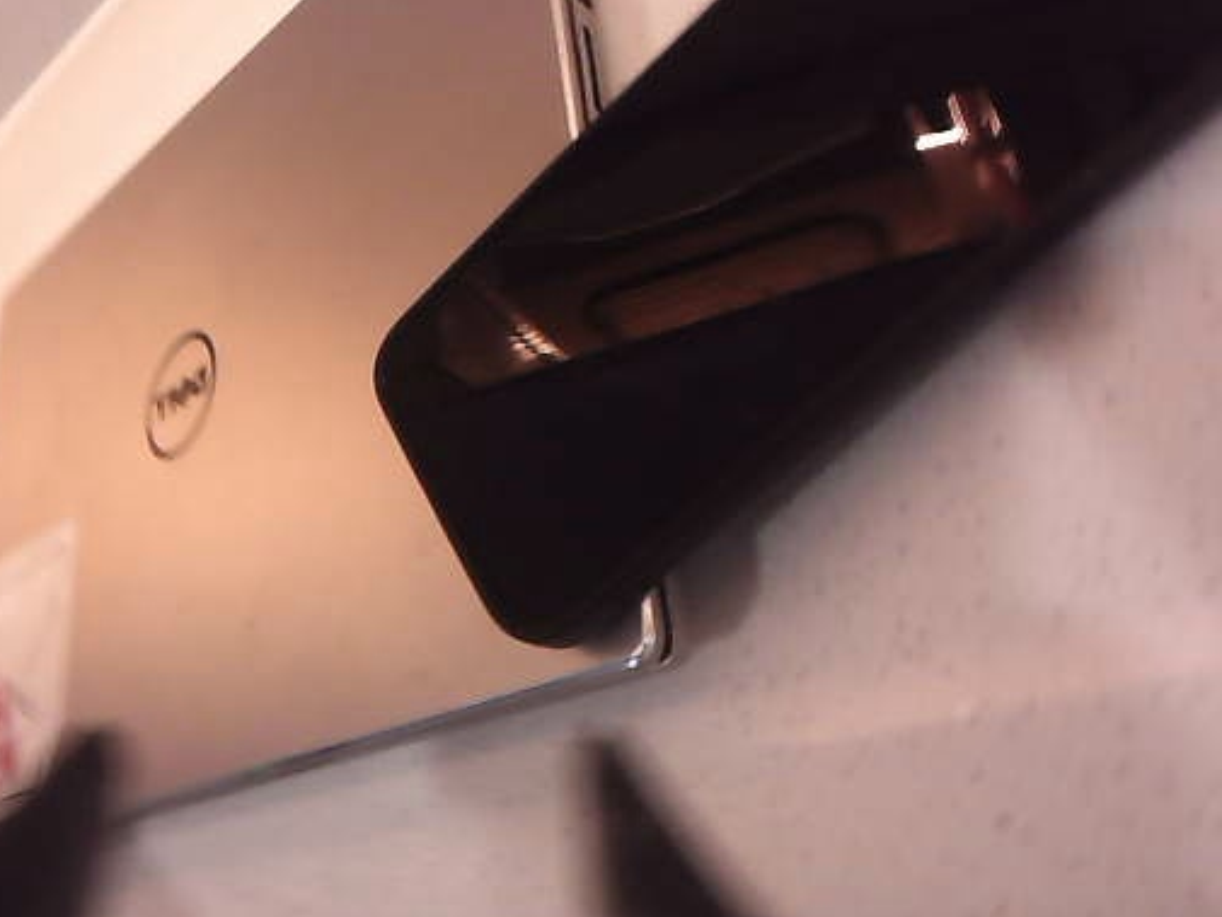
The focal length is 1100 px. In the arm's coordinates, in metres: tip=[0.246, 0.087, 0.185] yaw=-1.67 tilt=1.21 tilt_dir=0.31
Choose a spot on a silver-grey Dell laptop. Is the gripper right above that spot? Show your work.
Silver-grey Dell laptop: pixel (272, 603)
Where the gripper would land: (949, 842)
Error right in the image: about -0.147 m
Error up in the image: about 0.055 m
Image right, in the arm's axes = (cos(yaw), sin(yaw)) = (cos(-1.67), sin(-1.67)) = (-0.099, -0.995)
Image up, in the arm's axes = (-sin(yaw), cos(yaw)) = (0.995, -0.099)
Move = error right * image right + error up * image up = -0.147 * (-0.099, -0.995) + 0.055 * (0.995, -0.099) = (0.069, 0.141) m
Target = tip + move = (0.246, 0.087) + (0.069, 0.141) = (0.315, 0.228) m
Distance to move = sqrt(0.069^2 + 0.141^2) = 0.157 m
Lined up (within 0.02 m)? 0.157 >= 0.02, so no
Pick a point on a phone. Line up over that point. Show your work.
Phone: pixel (976, 35)
Where the gripper would land: (949, 842)
Error right in the image: about 0.036 m
Error up in the image: about 0.119 m
Image right, in the arm's axes = (cos(yaw), sin(yaw)) = (cos(-1.67), sin(-1.67)) = (-0.099, -0.995)
Image up, in the arm's axes = (-sin(yaw), cos(yaw)) = (0.995, -0.099)
Move = error right * image right + error up * image up = 0.036 * (-0.099, -0.995) + 0.119 * (0.995, -0.099) = (0.115, -0.048) m
Target = tip + move = (0.246, 0.087) + (0.115, -0.048) = (0.361, 0.039) m
Distance to move = sqrt(0.115^2 + (-0.048)^2) = 0.125 m
Lined up before the move (within 0.02 m)? 0.125 >= 0.02, so no
